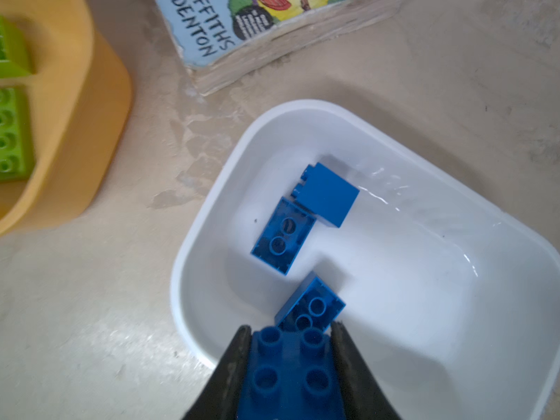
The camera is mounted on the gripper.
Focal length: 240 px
Input: How far into the scene is point 207,296, counting from the camera in cm? Digits only.
Output: 16.8
Input: Give me the range from the camera to point 92,372. Use cm. Digits only.
Output: 19.7
Input: Camera distance of point 273,41 in cm? Digits only.
Output: 18.2
Input: I need the actual distance from point 273,41 to point 152,132, not the on-screen one. Use cm. Digits only.
Output: 12.2
Input: What's the range from the camera to point 166,349 in cm? Digits only.
Output: 20.0
